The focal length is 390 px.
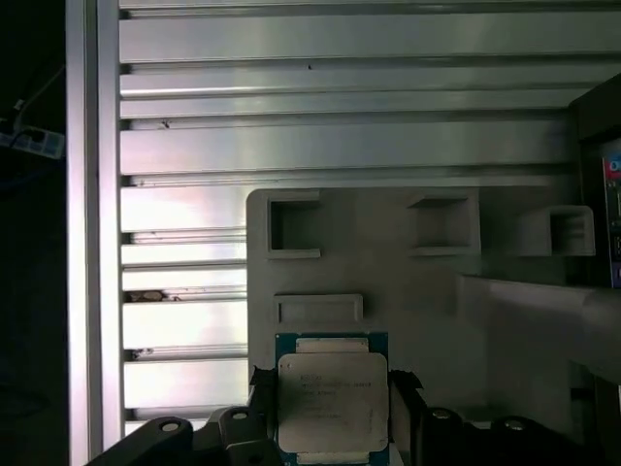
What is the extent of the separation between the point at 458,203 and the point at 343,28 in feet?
0.488

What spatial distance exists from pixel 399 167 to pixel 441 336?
0.119 metres

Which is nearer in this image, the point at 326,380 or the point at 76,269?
the point at 326,380

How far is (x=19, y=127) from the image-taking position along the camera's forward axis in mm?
1051

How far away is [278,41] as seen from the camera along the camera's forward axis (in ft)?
0.890

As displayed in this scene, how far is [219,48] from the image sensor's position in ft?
0.886

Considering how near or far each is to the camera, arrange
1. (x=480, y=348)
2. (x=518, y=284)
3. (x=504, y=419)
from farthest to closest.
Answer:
(x=480, y=348)
(x=518, y=284)
(x=504, y=419)

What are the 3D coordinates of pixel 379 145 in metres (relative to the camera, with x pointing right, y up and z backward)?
(0.050, 0.065, -0.269)

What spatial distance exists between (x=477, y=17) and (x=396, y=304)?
0.213m

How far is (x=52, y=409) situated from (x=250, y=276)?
1124 millimetres

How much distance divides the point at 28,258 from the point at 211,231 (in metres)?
1.063

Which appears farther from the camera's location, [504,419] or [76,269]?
[76,269]

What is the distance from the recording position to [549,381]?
0.259 m

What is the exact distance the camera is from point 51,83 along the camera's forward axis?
109.3cm

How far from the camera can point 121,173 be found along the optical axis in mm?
265

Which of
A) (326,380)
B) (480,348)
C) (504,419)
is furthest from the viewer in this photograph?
(480,348)

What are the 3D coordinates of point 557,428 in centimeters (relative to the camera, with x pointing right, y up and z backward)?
(16.8, -12.8, -25.7)

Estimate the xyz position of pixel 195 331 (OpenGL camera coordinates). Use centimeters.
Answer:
(-7.7, -6.3, -26.1)

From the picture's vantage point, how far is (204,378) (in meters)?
0.260

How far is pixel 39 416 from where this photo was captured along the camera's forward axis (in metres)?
1.045

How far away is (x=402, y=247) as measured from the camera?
259mm

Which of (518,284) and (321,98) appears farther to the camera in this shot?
(321,98)

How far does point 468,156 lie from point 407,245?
3.06 inches
